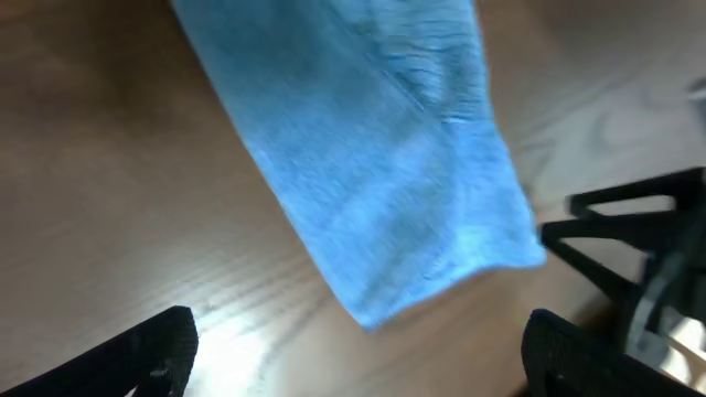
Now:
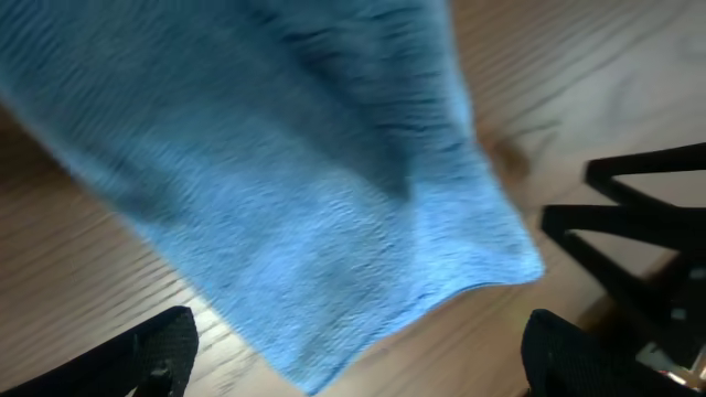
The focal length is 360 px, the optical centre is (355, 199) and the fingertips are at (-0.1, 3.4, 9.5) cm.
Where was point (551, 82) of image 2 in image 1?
[548, 111]
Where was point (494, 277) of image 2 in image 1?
[506, 259]
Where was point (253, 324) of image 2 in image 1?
[335, 261]
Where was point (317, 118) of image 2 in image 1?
[399, 107]
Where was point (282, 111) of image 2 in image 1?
[376, 100]
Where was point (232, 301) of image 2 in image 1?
[322, 241]
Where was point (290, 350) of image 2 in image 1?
[359, 286]
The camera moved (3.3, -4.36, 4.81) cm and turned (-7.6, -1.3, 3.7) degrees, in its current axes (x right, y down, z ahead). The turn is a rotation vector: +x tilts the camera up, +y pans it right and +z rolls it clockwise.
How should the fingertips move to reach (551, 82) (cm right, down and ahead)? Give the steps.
In image 1: (548, 111)
Lens distortion: small
With the camera's turn undone = (548, 111) rotated by (7.6, 1.3, -3.7) degrees = (560, 43)
Shift in y = 43 − 82 = -39 px
Pixels from centre = 43 − 199 = -156 px
Depth = (focal length × move down − pixels from centre × move ahead) ÷ shift = (360 × (-4.36) − (-156) × 4.81) ÷ (-39) = (-1569.6 − (-750.36)) ÷ (-39) = -819.24 ÷ (-39) = 21.0 cm
Right of the camera = (x − centre x) × depth ÷ focal length = (551 − 355) × 21.0 ÷ 360 = 11.4 cm
Down from the camera = (y − centre y) × depth ÷ focal length = (82 − 199) × 21.0 ÷ 360 = -6.8 cm
Offset = (right, down, depth) − fingertips = (11.4, -6.8, 21.0) − (-0.1, 3.4, 9.5) = (11.5, -10.2, 11.5) cm
Would closing now pinch that exact spot? no
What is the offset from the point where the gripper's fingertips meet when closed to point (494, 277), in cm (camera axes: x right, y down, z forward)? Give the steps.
In image 1: (506, 259)
Lens distortion: small
With the camera's turn undone = (506, 259) rotated by (7.6, 1.3, -3.7) degrees = (516, 201)
Shift in y = 201 − 277 = -76 px
Pixels from centre = 201 − 199 = 2 px
Depth = (focal length × move down − pixels from centre × move ahead) ÷ shift = (360 × (-4.36) − 2 × 4.81) ÷ (-76) = (-1569.6 − 9.62) ÷ (-76) = -1579.22 ÷ (-76) = 20.8 cm
Right of the camera = (x − centre x) × depth ÷ focal length = (494 − 355) × 20.8 ÷ 360 = 8.0 cm
Down from the camera = (y − centre y) × depth ÷ focal length = (277 − 199) × 20.8 ÷ 360 = 4.5 cm
Offset = (right, down, depth) − fingertips = (8.0, 4.5, 20.8) − (-0.1, 3.4, 9.5) = (8.1, 1.1, 11.3) cm
Would closing now pinch that exact spot? no
